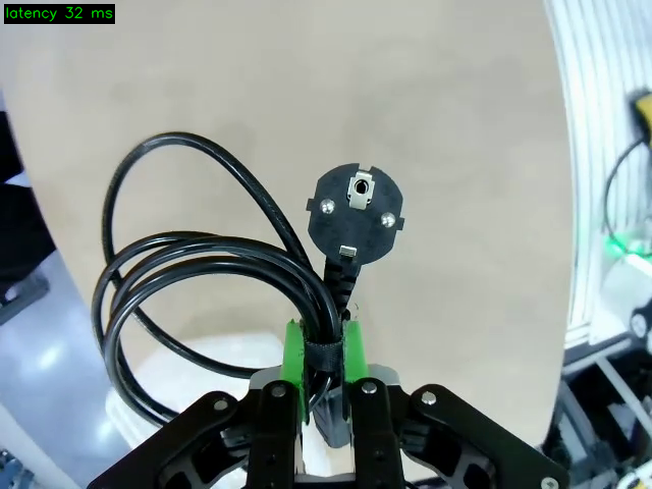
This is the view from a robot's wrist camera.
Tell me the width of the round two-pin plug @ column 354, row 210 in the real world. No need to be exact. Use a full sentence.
The round two-pin plug @ column 354, row 210 has a width of 3 centimeters.

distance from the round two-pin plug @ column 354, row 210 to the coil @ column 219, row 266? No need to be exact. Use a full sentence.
The round two-pin plug @ column 354, row 210 and the coil @ column 219, row 266 sit about 5 centimeters from each other.

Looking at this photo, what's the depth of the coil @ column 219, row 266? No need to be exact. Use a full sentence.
From the lens, the coil @ column 219, row 266 is about 14 centimeters away.

